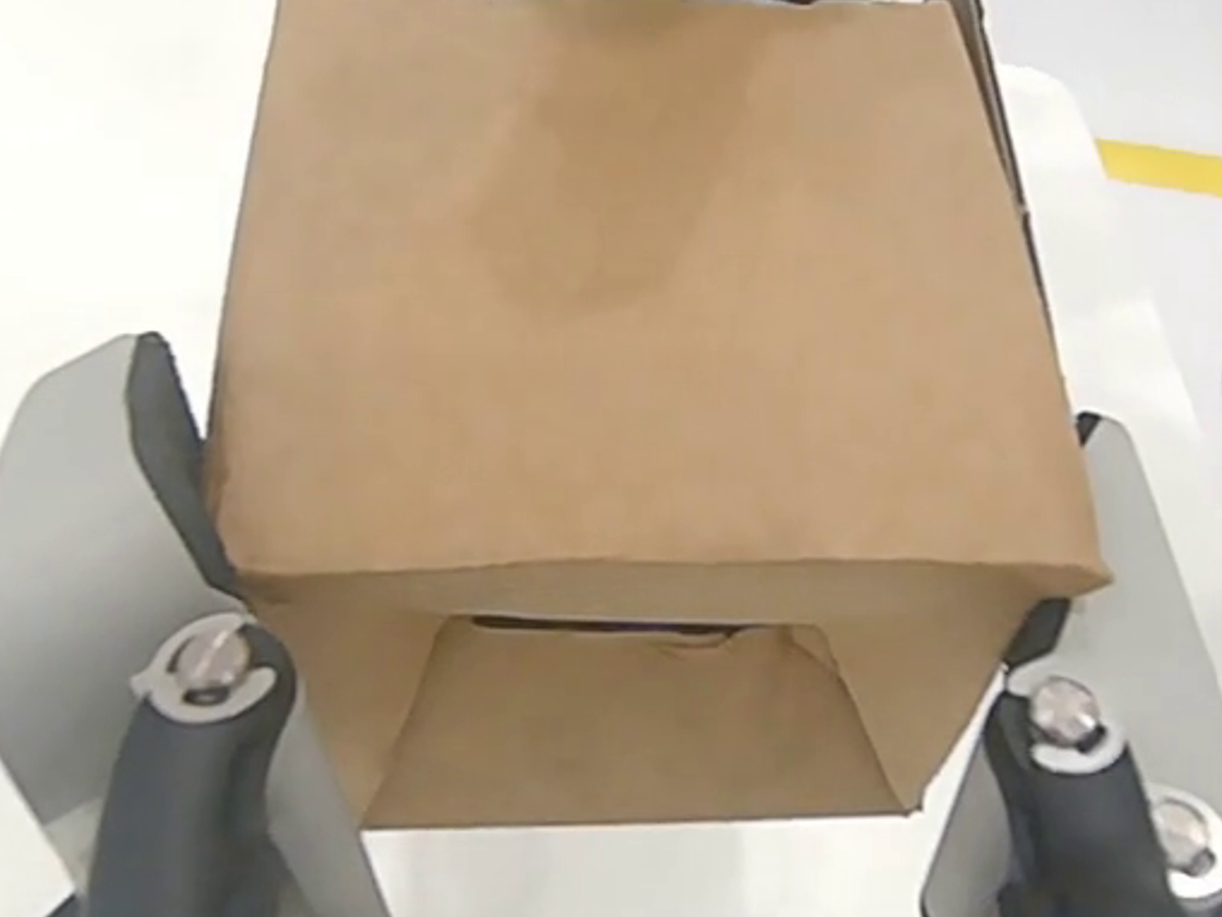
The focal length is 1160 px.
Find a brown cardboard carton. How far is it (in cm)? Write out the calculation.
Pixel: (649, 457)
Edge pixels: (219, 354), (1052, 354)
Apparent size = 1052 - 219 = 833 px
Actual size: about 7.8 cm
Depth = focal length * actual size / apparent size = 1160 * 7.8 / 833 = 10.9 cm
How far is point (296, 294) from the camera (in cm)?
10.9
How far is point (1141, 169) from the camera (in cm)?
165.4
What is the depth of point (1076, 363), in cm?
47.1
